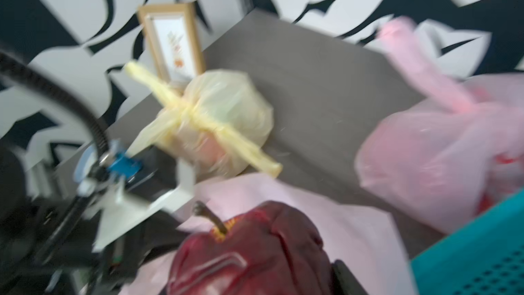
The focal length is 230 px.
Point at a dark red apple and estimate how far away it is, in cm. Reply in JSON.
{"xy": [251, 266], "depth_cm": 6.2}
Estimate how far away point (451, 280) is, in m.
0.270
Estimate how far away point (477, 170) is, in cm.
25.3
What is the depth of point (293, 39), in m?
0.649
